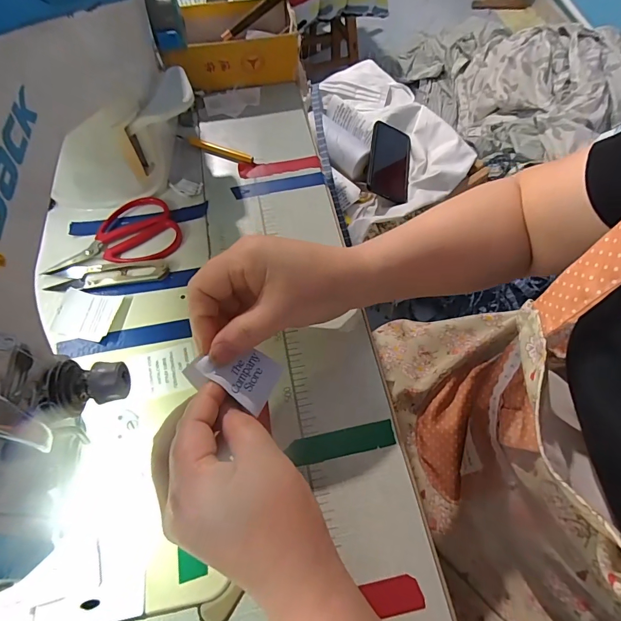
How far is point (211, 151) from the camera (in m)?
0.394
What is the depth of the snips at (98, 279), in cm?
32.7
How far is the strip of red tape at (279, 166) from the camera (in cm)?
38.9
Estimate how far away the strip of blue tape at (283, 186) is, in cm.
37.7
